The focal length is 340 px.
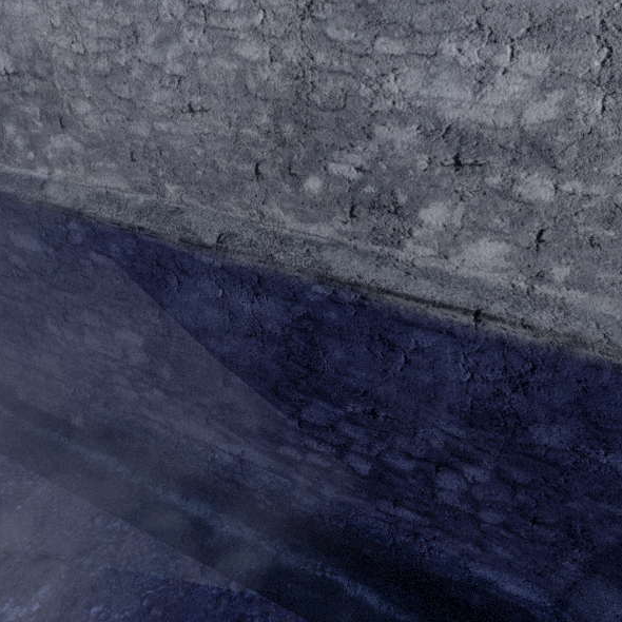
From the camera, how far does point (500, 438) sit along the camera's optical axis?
1.99 metres

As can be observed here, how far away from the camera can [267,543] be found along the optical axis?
113 inches

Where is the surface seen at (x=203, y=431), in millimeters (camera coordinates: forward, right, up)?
(2989, -929, -1045)

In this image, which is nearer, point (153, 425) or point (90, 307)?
point (90, 307)

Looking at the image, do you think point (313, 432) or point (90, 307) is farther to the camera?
point (90, 307)

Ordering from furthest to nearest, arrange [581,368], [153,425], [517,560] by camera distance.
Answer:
1. [153,425]
2. [517,560]
3. [581,368]

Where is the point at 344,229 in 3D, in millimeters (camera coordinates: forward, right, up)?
(2012, 201, 495)

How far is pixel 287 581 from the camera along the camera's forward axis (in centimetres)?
266

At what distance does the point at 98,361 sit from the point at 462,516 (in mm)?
3197

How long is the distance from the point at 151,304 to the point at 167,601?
6.96ft

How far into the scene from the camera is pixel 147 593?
250 centimetres

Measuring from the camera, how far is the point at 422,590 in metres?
2.64

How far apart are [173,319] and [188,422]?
3.35ft

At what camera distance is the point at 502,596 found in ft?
7.97

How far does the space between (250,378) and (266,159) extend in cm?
151

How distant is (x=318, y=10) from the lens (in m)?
1.66

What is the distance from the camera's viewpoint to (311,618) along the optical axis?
249cm

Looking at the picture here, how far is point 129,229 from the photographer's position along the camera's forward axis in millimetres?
2366

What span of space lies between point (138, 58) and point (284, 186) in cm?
122

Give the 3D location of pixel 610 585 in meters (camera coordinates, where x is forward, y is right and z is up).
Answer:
(2.08, 1.83, -1.67)

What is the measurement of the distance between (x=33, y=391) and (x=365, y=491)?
11.1ft

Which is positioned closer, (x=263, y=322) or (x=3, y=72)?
(x=263, y=322)

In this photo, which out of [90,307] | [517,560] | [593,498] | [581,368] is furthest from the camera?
[90,307]
